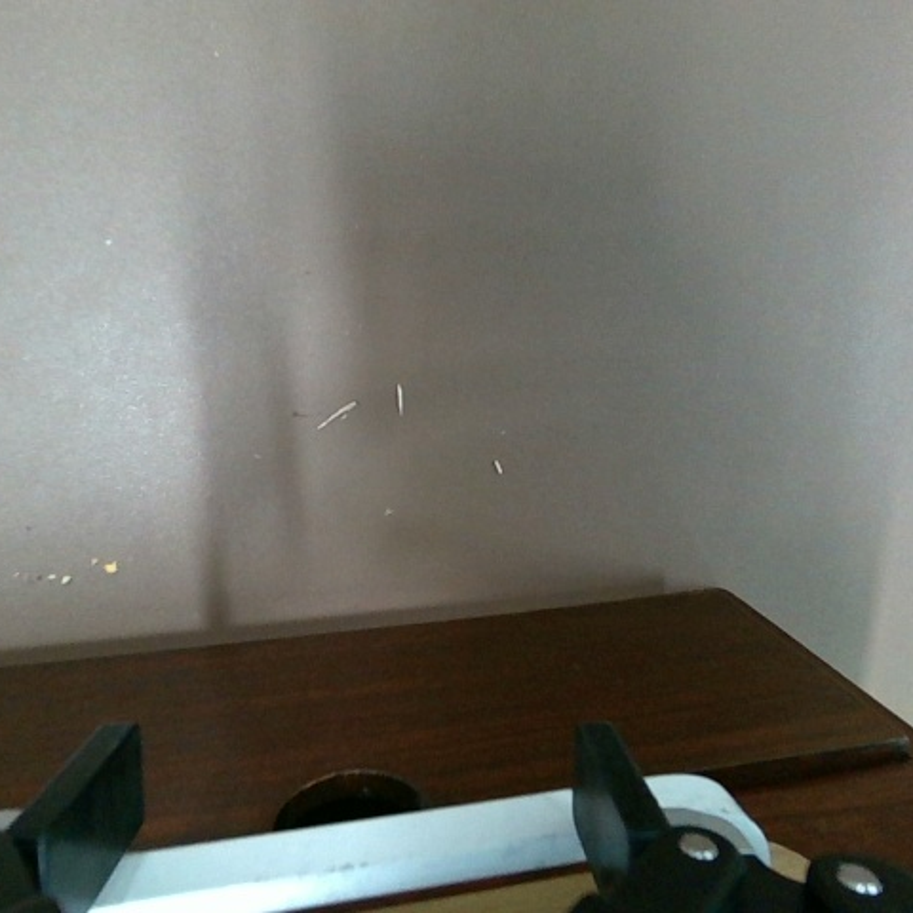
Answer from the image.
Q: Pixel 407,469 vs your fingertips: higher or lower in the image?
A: Higher.
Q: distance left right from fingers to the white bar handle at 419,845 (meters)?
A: Right: 0.013m.
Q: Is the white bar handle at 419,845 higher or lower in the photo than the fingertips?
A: Lower.
